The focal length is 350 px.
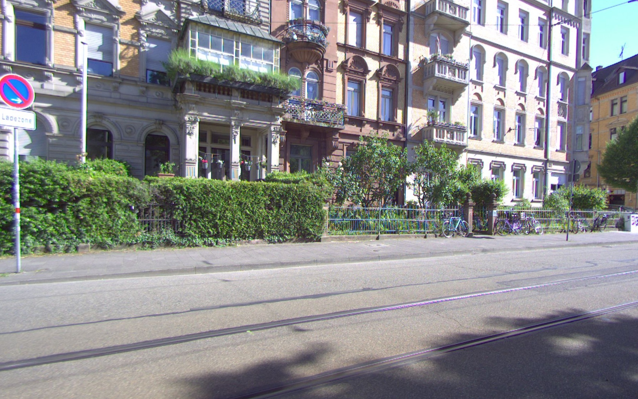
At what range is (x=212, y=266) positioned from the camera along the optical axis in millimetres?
7863

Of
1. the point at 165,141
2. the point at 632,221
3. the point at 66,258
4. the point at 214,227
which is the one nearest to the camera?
the point at 66,258

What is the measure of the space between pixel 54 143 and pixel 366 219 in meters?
12.4

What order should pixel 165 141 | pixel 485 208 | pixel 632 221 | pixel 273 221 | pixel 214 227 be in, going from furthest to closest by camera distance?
1. pixel 632 221
2. pixel 485 208
3. pixel 165 141
4. pixel 273 221
5. pixel 214 227

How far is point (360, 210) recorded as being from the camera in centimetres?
1500

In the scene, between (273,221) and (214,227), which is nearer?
(214,227)

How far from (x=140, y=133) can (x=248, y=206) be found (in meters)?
7.31

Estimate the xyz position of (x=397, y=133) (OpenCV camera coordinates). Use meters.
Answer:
(4.78, -3.85, 21.57)

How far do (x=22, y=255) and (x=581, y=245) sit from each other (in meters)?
18.7

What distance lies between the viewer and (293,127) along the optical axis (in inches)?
719

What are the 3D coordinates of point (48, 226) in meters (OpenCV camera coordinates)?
(-6.58, 0.62, 8.52)

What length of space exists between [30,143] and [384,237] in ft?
45.5

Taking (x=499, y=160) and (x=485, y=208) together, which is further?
(x=499, y=160)

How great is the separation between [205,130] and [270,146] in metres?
3.18

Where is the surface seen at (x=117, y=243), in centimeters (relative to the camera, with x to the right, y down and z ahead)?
(-530, 112, 923)

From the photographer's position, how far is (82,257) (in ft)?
27.3

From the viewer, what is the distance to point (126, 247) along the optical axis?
9.33 metres

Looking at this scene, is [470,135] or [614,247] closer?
[614,247]

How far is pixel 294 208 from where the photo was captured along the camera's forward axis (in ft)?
38.2

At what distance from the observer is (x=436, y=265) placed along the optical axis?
9079 mm

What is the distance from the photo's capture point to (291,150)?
61.9 ft

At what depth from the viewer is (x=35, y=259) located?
318 inches

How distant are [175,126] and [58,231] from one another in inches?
295
